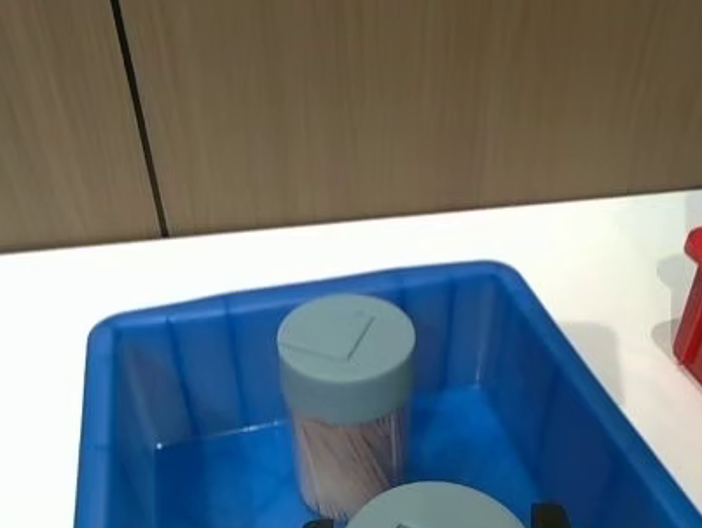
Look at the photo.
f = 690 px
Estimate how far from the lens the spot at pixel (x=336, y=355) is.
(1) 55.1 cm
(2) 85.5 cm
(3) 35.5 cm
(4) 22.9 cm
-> 4
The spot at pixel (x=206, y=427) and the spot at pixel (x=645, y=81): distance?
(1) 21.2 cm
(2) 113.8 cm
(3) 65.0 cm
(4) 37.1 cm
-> 4
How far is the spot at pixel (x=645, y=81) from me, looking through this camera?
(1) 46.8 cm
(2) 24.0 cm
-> 1
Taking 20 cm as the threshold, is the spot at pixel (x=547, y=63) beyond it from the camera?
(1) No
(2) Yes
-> 2
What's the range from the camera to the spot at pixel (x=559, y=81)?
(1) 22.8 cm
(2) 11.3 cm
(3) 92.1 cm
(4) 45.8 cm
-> 4
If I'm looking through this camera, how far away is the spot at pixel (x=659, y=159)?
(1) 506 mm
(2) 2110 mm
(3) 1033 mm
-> 1
